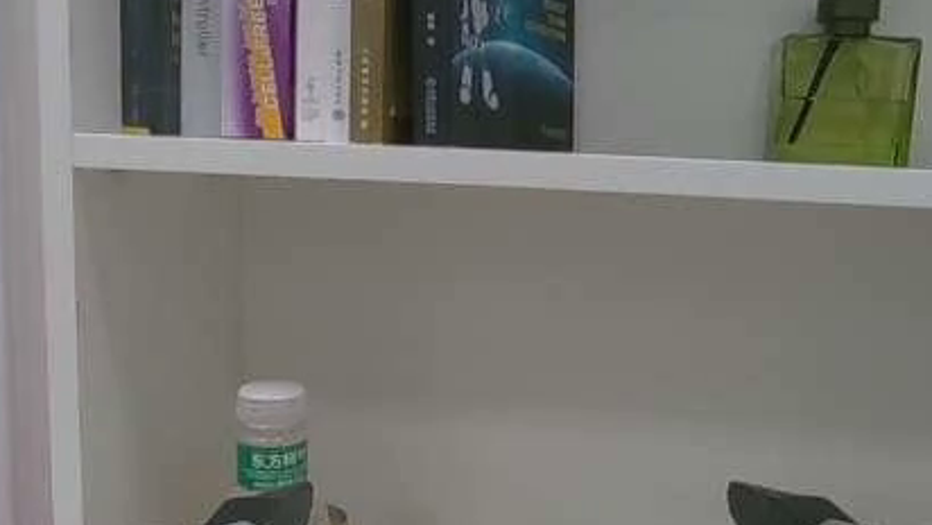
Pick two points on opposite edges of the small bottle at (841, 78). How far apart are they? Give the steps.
Real size ≈ 8.8 cm
Opposite edges: (778, 72), (916, 86)
Size in pixels = √((916 - 778)² + (86 - 72)²) = 139 px
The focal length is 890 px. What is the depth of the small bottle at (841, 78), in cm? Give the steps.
Distance from the camera = focal length · real size / size in pixels = 890 · 8.8 / 139 = 56.3 cm
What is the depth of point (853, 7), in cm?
57.5
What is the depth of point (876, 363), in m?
0.65
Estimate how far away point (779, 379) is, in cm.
65.7
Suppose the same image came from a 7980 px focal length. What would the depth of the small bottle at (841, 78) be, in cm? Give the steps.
Distance from the camera = focal length · real size / size in pixels = 7980 · 8.8 / 139 = 505.2 cm
